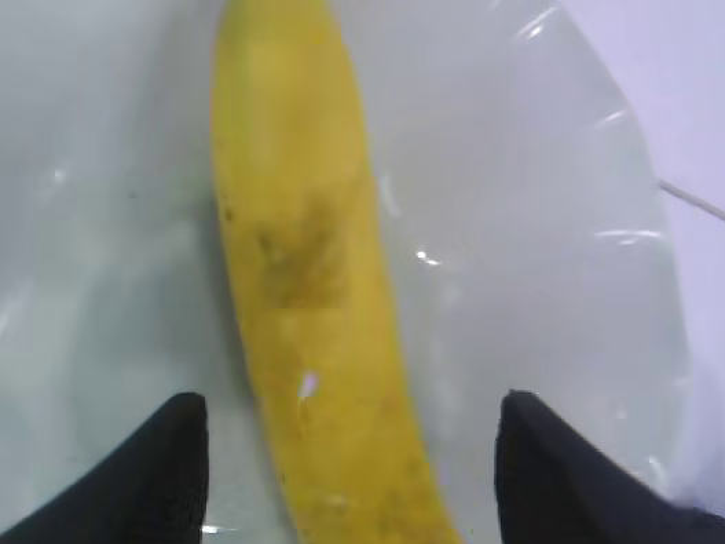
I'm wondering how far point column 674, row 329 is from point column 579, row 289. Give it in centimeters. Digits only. 5.4
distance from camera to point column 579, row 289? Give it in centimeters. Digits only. 24.5
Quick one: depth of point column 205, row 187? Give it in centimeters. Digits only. 17.6
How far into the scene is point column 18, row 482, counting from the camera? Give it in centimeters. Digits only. 15.8
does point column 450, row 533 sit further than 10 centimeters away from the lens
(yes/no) Yes.
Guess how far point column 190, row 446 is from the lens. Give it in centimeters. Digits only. 10.6
